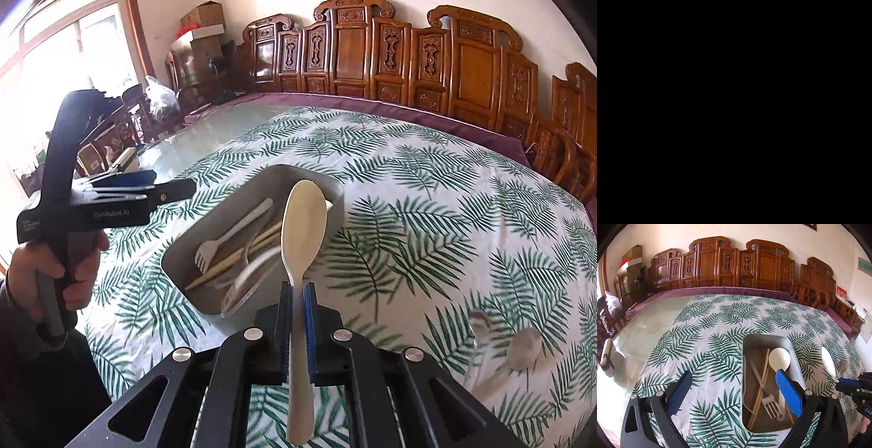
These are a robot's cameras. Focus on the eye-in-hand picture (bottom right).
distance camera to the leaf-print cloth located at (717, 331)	338 mm
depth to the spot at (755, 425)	147 mm
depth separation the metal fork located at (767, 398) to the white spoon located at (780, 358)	50 mm
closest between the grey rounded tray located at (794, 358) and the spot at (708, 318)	The grey rounded tray located at (794, 358)
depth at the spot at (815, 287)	962 mm
